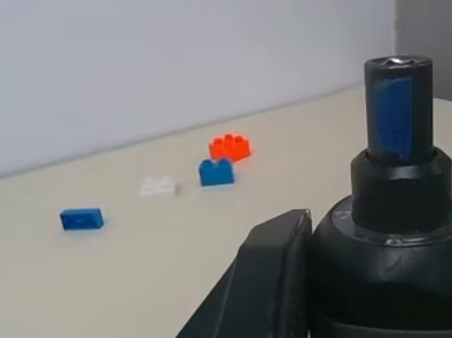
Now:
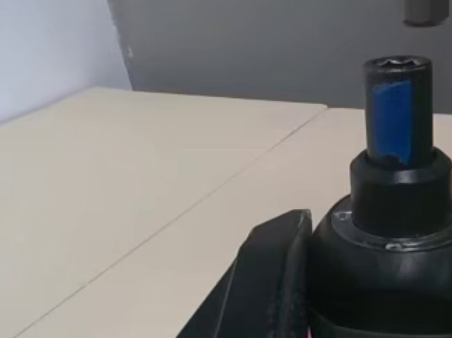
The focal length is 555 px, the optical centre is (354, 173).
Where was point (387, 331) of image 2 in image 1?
on the gripper
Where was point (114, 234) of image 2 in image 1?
hidden
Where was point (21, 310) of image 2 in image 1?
hidden
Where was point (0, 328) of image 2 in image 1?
hidden
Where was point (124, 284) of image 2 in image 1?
hidden
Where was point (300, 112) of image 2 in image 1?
out of view
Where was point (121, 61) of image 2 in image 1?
hidden
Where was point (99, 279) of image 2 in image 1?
hidden
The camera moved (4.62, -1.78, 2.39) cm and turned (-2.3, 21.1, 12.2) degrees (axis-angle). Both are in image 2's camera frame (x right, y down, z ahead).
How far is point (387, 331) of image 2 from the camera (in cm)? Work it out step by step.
Match in image 1: it moves with the camera, so can't triangulate
Estimated depth ≈ 8.1 cm
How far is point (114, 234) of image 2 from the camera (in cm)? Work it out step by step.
Match in image 1: hidden, so can't triangulate
Estimated depth ≈ 42.5 cm
